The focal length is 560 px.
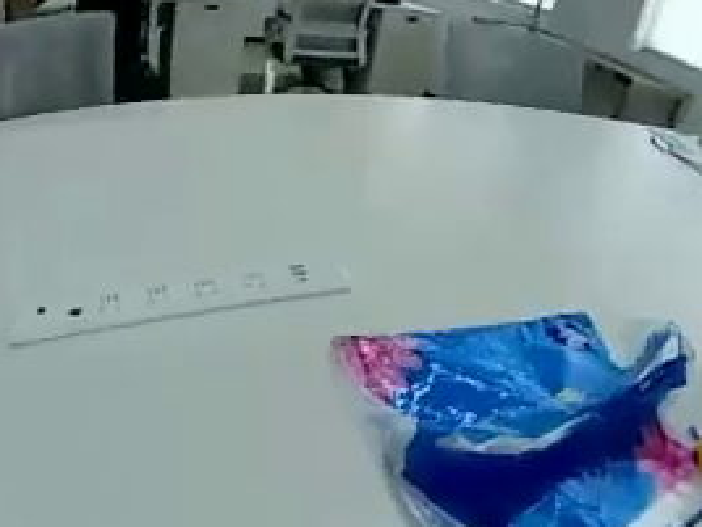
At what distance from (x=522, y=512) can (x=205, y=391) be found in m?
0.250

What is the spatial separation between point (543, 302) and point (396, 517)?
0.916 ft

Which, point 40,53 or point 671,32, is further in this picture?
point 671,32

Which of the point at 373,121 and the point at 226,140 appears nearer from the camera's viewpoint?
the point at 226,140

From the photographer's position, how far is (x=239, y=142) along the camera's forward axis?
74.4 cm

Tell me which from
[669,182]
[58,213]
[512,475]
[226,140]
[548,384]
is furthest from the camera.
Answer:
[669,182]

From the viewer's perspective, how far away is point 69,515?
25.8cm

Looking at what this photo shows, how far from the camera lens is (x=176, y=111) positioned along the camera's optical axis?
847 mm

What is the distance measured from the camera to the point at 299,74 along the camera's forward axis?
3.310 meters

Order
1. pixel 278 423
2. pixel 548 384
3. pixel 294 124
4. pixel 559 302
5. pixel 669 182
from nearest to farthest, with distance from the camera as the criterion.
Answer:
pixel 548 384, pixel 278 423, pixel 559 302, pixel 294 124, pixel 669 182

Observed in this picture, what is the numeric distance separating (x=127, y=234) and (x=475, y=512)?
0.454 m

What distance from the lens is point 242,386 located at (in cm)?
35.9

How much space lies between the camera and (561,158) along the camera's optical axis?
899 millimetres

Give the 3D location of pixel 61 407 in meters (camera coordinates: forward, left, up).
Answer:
(0.322, 0.196, -0.085)

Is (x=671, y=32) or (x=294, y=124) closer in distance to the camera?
(x=294, y=124)

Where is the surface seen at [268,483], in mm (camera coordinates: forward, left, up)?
(296, 51, -122)

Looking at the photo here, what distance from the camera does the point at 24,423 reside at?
30.6 centimetres

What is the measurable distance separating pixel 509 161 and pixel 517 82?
72.0cm

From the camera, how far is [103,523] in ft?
0.846

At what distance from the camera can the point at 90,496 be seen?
0.271 m

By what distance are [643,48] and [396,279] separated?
8.388 feet

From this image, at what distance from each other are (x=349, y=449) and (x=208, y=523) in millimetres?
99

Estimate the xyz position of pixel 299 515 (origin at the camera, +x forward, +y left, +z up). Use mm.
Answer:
(280, 32, -134)
